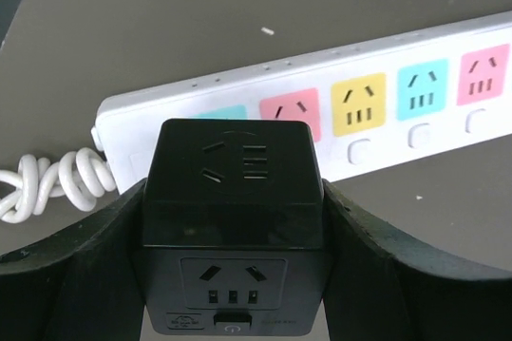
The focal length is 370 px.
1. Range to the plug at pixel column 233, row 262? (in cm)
11.0 centimetres.
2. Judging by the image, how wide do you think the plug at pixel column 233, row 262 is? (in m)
0.055 metres.
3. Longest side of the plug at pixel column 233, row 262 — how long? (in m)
0.077 metres.
